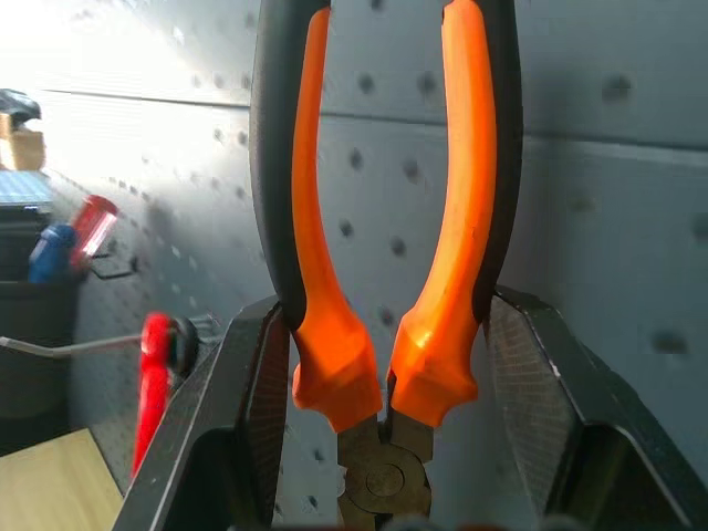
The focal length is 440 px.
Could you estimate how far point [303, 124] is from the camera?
7.4 cm, roughly.
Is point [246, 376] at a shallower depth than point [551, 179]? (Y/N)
Y.
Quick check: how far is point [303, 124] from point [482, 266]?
It's about 4.3 cm.
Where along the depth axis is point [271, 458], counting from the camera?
7.3 cm.
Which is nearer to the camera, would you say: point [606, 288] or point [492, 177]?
Going with point [492, 177].
